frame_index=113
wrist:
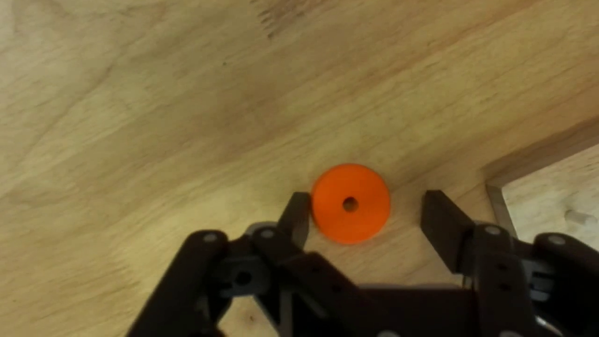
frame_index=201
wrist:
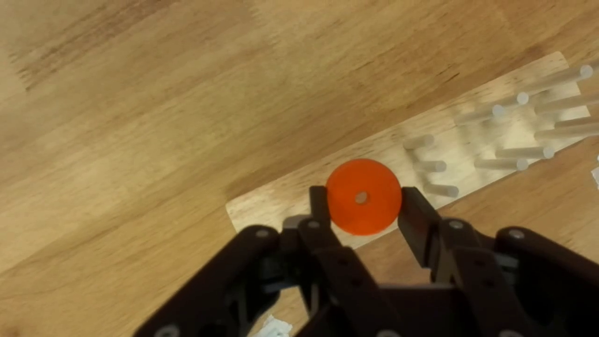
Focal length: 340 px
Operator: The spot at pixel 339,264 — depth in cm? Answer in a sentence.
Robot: The spot at pixel 339,264 appears at a camera distance of 9.6 cm.
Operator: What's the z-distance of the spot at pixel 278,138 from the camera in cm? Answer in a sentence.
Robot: The distance from the camera to the spot at pixel 278,138 is 20.1 cm.
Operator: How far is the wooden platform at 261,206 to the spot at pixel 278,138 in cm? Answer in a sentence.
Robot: Measured in 3D, the distance from the wooden platform at 261,206 to the spot at pixel 278,138 is 4.1 cm.
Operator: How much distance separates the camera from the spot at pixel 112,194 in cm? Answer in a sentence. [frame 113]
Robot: Seen from the camera, the spot at pixel 112,194 lies at a depth of 15.9 cm.
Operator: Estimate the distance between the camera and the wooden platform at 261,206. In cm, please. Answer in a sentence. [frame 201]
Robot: The estimated depth of the wooden platform at 261,206 from the camera is 18.8 cm.
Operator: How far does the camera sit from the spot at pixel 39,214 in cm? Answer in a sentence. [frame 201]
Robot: The scene depth at the spot at pixel 39,214 is 19.1 cm.
